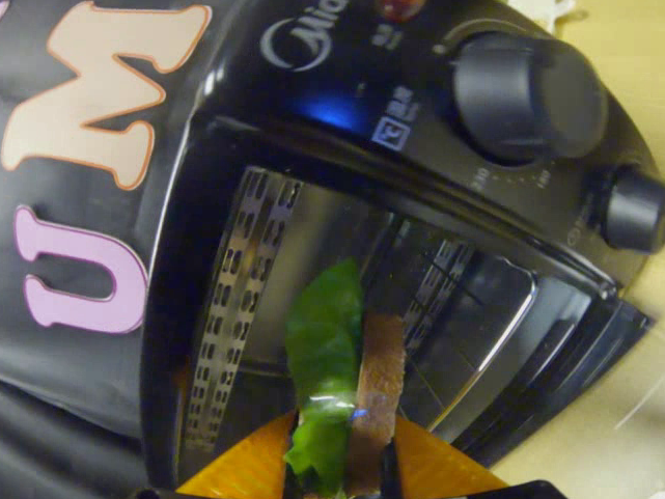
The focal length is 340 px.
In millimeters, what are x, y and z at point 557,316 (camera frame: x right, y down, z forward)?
(107, 34, 133)

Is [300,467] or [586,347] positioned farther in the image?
[586,347]

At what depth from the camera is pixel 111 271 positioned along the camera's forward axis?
0.541 metres

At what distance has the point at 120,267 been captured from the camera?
1.781ft

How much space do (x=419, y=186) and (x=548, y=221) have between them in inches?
1.87

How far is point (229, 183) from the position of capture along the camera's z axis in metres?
0.069

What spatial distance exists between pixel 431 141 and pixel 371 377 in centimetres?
8.9

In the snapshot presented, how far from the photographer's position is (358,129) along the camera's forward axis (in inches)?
2.65

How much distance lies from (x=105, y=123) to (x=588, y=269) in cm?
62.2

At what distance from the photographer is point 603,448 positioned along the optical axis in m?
0.100

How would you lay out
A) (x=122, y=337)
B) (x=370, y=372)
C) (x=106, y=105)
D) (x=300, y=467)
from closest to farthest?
(x=300, y=467)
(x=370, y=372)
(x=106, y=105)
(x=122, y=337)

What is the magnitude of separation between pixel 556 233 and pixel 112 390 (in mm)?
883

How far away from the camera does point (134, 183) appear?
1.601 ft

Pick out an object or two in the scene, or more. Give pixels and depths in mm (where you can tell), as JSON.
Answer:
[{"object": "open toaster oven", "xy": [397, 98], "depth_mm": 65}, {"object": "sandwich", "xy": [345, 378]}]

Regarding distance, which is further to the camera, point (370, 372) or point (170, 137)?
point (170, 137)

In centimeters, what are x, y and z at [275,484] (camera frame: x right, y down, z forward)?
(-1.8, 7.8, 7.5)

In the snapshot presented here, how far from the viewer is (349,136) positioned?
0.068 meters

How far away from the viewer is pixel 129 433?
0.638 meters
